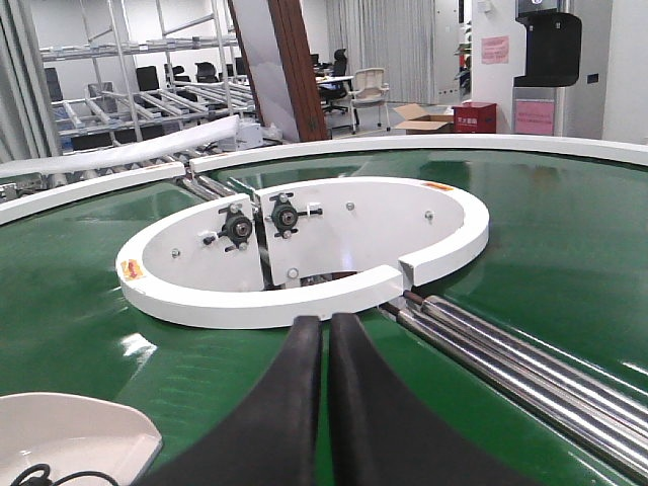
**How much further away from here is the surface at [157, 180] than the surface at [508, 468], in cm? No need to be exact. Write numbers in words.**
One hundred forty-five centimetres

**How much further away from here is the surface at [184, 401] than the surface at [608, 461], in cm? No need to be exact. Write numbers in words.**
Twelve centimetres

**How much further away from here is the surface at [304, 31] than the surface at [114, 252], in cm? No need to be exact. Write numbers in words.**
One hundred nine centimetres

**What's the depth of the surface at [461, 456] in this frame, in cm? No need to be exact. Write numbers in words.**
Six centimetres

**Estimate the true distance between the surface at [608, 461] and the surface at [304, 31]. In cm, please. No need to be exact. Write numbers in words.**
One hundred ninety-four centimetres

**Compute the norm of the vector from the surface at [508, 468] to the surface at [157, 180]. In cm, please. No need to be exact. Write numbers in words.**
One hundred fifty-five centimetres

